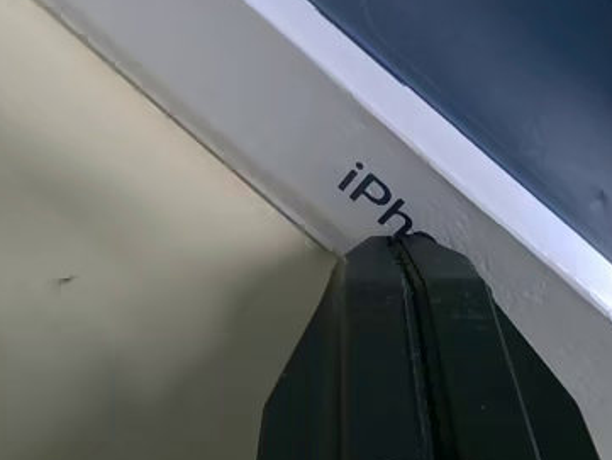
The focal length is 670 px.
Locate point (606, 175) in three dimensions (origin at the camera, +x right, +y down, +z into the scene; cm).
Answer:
(4.6, -0.8, 10.0)

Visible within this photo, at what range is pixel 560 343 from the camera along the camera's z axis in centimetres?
9.4

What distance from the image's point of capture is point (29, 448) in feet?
0.27

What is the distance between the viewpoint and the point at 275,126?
98 mm

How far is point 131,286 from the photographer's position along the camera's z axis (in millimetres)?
98

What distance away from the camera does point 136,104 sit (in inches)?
4.46

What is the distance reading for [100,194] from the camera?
0.342ft

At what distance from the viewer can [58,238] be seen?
9.7 cm

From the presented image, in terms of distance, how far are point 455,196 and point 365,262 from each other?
16 mm

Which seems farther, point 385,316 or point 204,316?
point 204,316

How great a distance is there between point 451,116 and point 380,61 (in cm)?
1.3

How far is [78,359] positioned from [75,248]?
0.02 m

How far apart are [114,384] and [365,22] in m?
0.06

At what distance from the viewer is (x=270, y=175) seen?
10.6 centimetres

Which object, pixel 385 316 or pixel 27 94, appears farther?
pixel 27 94

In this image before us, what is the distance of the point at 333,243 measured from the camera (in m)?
0.11

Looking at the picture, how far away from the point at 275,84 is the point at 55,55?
0.04 metres

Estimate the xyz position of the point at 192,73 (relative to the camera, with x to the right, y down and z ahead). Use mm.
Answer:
(-17, -24, 101)

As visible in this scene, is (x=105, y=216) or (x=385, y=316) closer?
(x=385, y=316)

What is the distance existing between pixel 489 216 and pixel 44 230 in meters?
0.06

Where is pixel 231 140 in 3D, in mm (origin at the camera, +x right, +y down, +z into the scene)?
(-12, -14, 106)
